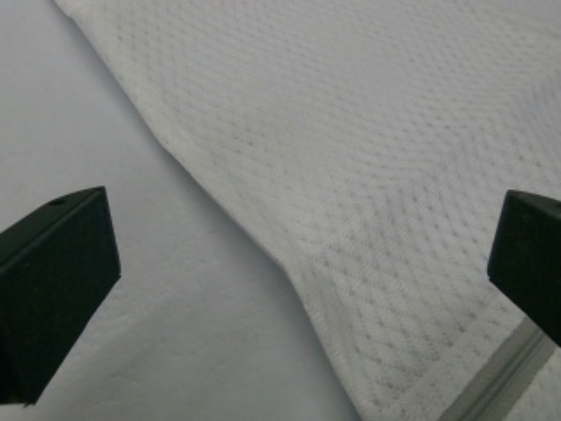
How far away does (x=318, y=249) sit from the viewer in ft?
0.461

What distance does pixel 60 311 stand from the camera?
71 millimetres

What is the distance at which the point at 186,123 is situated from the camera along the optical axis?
167mm

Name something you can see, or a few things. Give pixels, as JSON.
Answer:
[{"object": "mesh laundry bag", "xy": [395, 158]}]

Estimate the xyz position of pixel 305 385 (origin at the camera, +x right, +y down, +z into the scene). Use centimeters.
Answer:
(0.8, 5.4, 11.8)

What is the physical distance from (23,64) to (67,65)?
0.066 feet

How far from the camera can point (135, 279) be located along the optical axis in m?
0.130

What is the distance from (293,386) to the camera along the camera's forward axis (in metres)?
0.117

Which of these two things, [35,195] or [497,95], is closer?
[35,195]

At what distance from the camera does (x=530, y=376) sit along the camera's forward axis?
0.402 feet

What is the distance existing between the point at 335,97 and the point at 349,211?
63 millimetres

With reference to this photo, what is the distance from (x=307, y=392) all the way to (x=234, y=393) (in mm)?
22

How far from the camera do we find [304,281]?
0.133 meters

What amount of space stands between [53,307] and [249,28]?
0.584 ft

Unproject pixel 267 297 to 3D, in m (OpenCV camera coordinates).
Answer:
(-0.005, 0.030, 0.131)

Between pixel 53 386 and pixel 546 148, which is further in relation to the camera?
pixel 546 148

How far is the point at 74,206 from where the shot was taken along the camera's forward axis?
3.07 inches
